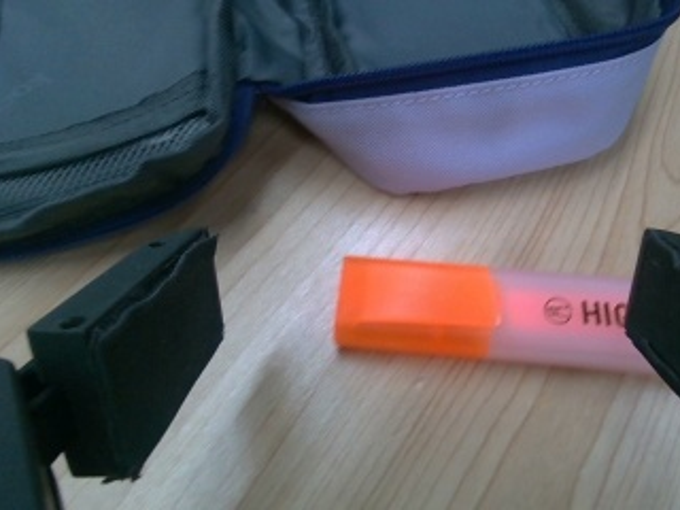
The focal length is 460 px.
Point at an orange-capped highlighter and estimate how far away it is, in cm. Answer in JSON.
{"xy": [436, 309], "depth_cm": 11.6}
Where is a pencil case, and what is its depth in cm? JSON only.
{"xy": [455, 92], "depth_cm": 12.4}
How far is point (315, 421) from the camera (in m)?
0.116
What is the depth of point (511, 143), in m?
0.135
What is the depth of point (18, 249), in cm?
12.4
